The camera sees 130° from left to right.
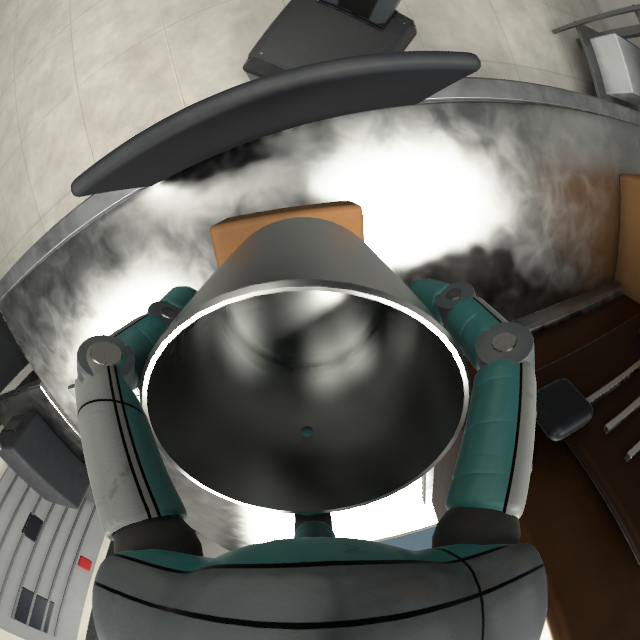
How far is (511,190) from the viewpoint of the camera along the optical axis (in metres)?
0.319

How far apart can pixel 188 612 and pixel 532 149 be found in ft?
1.696

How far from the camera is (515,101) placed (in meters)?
0.246

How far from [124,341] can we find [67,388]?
0.654 metres

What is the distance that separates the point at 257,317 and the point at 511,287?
16.39 inches

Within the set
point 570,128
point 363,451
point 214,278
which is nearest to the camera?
point 214,278

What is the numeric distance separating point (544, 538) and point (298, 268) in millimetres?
321

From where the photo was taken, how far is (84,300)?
35.9 centimetres

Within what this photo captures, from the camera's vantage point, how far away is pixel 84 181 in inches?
5.94

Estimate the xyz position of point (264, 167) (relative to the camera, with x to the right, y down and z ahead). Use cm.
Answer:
(-6.6, -18.3, 30.1)

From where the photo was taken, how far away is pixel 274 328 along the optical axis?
7.52 inches

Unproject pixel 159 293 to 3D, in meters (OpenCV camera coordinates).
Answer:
(-0.234, -0.039, 0.366)

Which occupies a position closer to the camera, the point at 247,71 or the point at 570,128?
the point at 570,128

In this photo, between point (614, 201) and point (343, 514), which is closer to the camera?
point (614, 201)

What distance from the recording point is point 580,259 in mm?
371

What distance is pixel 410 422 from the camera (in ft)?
0.393

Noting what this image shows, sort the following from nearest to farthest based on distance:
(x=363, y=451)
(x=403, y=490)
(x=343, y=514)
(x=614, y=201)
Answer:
(x=363, y=451) < (x=614, y=201) < (x=403, y=490) < (x=343, y=514)

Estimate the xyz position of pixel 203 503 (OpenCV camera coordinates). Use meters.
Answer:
(-0.342, 0.538, 0.661)

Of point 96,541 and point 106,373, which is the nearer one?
point 106,373

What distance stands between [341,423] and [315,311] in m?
0.074

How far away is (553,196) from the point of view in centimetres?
31.9

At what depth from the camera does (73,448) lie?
79.1 centimetres

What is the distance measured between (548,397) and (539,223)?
0.284 metres
